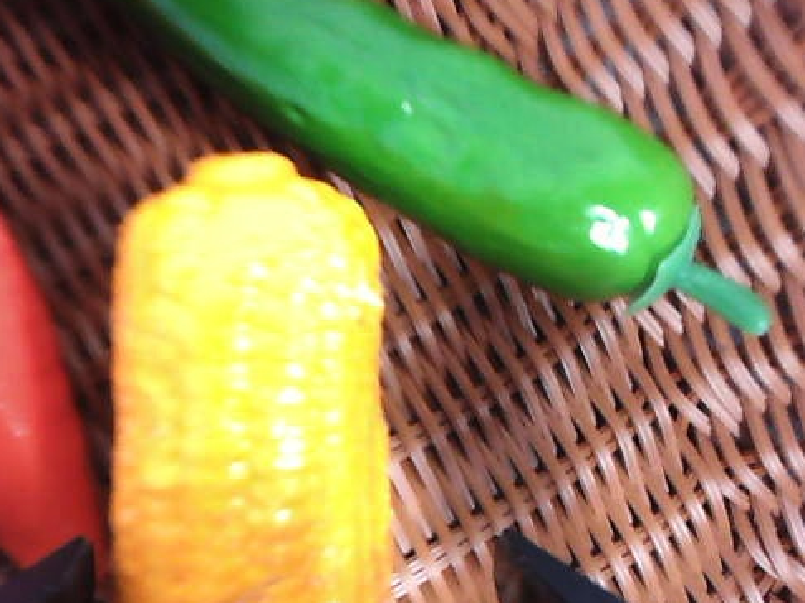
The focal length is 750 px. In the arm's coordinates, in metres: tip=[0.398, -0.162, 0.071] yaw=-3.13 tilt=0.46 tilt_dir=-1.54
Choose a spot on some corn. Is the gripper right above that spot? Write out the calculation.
Corn: at (250, 472)
Where the gripper would land: (303, 554)
Error right in the image: about -0.008 m
Error up in the image: about 0.014 m
Image right, in the arm's axes = (cos(yaw), sin(yaw)) = (cos(-3.13), sin(-3.13)) = (-1.000, -0.012)
Image up, in the arm's axes = (-sin(yaw), cos(yaw)) = (0.012, -1.000)
Move = error right * image right + error up * image up = -0.008 * (-1.000, -0.012) + 0.014 * (0.012, -1.000) = (0.008, -0.014) m
Target = tip + move = (0.398, -0.162) + (0.008, -0.014) = (0.406, -0.176) m
Distance to move = sqrt(0.008^2 + (-0.014)^2) = 0.016 m
Lined up (within 0.02 m)? 0.016 < 0.02, so yes
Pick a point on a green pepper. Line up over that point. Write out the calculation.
Green pepper: at (449, 125)
Where the gripper would land: (303, 554)
Error right in the image: about 0.027 m
Error up in the image: about 0.076 m
Image right, in the arm's axes = (cos(yaw), sin(yaw)) = (cos(-3.13), sin(-3.13)) = (-1.000, -0.012)
Image up, in the arm's axes = (-sin(yaw), cos(yaw)) = (0.012, -1.000)
Move = error right * image right + error up * image up = 0.027 * (-1.000, -0.012) + 0.076 * (0.012, -1.000) = (-0.026, -0.076) m
Target = tip + move = (0.398, -0.162) + (-0.026, -0.076) = (0.372, -0.238) m
Distance to move = sqrt((-0.026)^2 + (-0.076)^2) = 0.080 m
Already lined up (within 0.02 m)? 0.080 >= 0.02, so no
